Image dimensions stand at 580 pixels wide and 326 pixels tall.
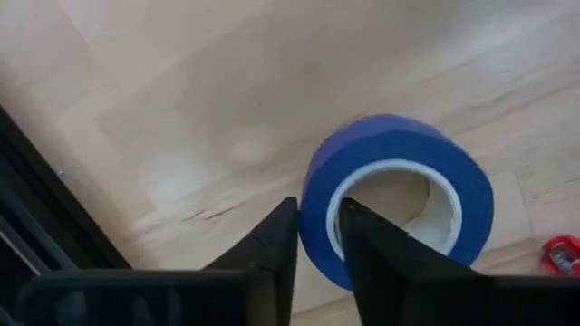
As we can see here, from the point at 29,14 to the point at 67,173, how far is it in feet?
0.209

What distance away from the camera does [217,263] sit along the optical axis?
2.48 inches

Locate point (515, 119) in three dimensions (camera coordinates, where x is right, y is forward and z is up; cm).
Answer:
(7.8, 10.1, 1.6)

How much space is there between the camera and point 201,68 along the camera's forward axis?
10.8 cm

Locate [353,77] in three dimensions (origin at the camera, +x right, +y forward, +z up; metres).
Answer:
(0.022, 0.103, 0.031)

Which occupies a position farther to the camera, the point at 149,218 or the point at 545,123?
the point at 149,218

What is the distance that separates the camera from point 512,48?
3.70 inches

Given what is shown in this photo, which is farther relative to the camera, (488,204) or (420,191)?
(420,191)

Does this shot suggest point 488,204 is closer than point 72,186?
Yes

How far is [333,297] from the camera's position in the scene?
0.137 metres

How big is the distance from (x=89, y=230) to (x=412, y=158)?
144mm

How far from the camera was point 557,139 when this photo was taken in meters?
0.102

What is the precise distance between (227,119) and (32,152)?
0.093 meters

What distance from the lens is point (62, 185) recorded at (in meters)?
0.133

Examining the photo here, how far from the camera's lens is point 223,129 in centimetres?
11.5

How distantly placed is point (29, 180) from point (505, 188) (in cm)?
19.9

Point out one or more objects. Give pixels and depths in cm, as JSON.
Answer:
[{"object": "blue tape roll", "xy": [399, 154], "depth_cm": 8.7}]

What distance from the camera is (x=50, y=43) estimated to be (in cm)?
11.1
